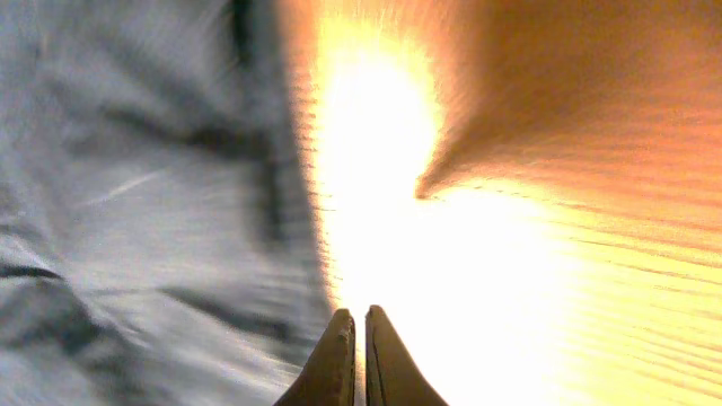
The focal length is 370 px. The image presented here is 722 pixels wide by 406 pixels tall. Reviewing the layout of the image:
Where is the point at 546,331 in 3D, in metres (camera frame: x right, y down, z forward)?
(0.062, 0.043, 0.120)

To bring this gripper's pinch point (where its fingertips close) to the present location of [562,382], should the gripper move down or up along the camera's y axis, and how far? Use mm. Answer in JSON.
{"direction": "down", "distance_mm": 29}

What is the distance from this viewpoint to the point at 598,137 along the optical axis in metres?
0.089

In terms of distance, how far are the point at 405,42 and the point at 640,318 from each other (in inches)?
4.13

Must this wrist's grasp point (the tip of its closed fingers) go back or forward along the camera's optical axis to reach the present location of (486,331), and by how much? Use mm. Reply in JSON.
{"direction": "forward", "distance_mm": 33}

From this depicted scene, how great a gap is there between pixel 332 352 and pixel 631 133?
8.5 centimetres

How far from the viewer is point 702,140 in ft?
0.271

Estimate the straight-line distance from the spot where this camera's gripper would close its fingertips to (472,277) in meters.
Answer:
0.046

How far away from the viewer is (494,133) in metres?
0.097

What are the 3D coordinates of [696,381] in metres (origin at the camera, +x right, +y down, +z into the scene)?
(0.103, 0.055, 0.111)

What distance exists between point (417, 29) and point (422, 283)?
0.265 ft

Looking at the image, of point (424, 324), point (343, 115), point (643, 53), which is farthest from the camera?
point (424, 324)

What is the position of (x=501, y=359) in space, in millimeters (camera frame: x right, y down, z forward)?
(52, 57, 132)

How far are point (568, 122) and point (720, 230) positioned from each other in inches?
1.82

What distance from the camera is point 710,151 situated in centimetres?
8.3

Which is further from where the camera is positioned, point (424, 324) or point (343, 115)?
point (424, 324)

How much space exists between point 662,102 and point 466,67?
1.74 inches

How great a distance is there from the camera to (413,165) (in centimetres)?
10.9

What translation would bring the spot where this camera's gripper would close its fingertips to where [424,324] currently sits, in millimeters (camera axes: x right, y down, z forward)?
(25, 11, 42)

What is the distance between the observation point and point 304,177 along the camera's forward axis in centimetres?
12.4

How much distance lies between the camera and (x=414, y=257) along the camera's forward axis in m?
0.124

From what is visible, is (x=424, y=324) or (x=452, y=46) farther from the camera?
(x=424, y=324)

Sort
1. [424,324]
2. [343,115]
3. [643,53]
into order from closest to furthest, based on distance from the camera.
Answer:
[643,53], [343,115], [424,324]

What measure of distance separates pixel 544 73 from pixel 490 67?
1.3cm

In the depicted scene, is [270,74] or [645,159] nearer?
[645,159]

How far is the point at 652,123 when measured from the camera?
3.32 inches

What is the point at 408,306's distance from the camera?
0.442 feet
